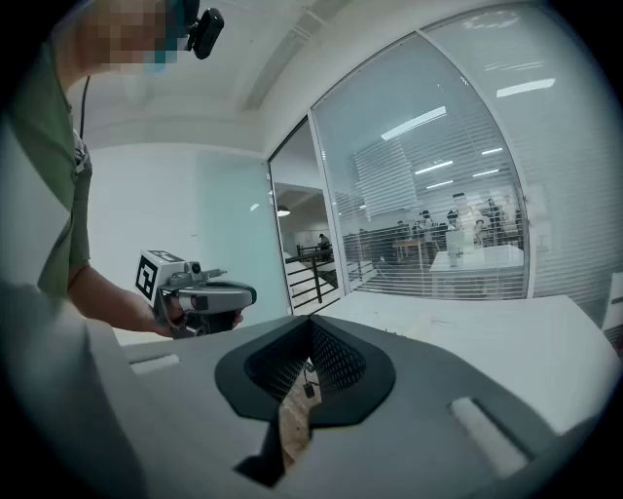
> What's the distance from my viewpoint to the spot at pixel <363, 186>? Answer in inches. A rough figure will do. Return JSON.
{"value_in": 33}
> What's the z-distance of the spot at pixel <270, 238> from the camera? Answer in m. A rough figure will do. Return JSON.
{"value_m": 1.73}
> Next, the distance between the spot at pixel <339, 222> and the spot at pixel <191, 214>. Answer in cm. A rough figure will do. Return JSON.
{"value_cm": 141}
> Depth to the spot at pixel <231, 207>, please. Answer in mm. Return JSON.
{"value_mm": 1466}
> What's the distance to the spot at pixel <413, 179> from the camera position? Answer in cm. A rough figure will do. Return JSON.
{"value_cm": 62}
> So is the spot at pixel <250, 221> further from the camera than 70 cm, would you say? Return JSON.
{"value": true}
